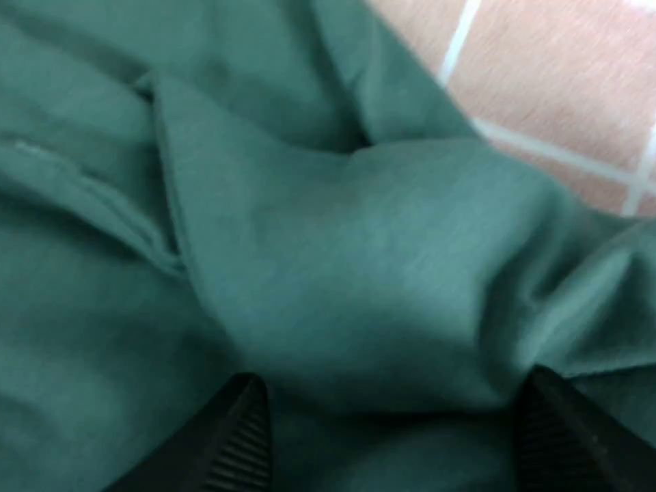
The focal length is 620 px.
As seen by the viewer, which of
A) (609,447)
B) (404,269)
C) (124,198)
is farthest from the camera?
(124,198)

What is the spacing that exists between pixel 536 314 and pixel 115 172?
0.10 metres

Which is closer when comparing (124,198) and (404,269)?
(404,269)

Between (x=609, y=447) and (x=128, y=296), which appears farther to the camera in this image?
(x=128, y=296)

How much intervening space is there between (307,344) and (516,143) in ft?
0.23

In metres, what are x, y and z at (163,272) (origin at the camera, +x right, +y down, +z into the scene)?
(-0.036, 0.006, 0.139)

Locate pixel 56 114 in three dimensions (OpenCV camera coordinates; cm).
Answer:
(-6.2, -3.0, 14.8)

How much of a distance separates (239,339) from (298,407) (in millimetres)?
19

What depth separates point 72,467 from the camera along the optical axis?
13.0 centimetres

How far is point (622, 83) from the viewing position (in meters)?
0.14

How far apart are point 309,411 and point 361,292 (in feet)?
0.09

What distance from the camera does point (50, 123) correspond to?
0.483ft

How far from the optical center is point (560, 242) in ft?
0.39

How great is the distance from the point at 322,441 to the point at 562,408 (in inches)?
1.94

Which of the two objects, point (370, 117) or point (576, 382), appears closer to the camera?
point (576, 382)

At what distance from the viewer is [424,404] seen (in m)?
0.12

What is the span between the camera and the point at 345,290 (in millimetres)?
116

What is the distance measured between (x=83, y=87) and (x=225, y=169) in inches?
1.76

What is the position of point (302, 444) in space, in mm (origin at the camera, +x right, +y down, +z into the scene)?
(-5, 40, 123)

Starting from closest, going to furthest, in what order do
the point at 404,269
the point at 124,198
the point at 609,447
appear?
the point at 609,447 → the point at 404,269 → the point at 124,198

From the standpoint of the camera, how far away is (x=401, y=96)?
0.14 metres

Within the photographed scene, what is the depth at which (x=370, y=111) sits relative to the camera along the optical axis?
0.461 ft

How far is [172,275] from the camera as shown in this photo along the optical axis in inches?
5.44
